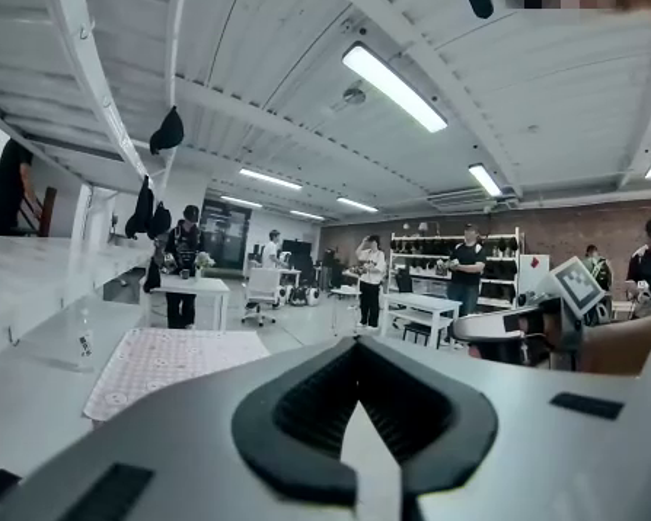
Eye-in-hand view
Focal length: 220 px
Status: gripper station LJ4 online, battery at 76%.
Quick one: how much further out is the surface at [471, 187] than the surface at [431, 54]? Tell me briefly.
The gap is 2.38 m.
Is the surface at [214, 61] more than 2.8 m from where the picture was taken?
No
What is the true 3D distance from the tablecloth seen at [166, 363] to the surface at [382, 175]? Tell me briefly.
~3.72 m
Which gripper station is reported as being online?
Station LJ4.
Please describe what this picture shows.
The picture shows a wide-angle view past a dark gripper into a large, brightly lit workspace, where several people stand among white tables and shelves.
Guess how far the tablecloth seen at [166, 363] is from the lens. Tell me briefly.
0.80 m from the camera.
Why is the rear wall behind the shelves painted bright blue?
It is not blue; it is brownish.
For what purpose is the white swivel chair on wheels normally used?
Sitting at a desk.
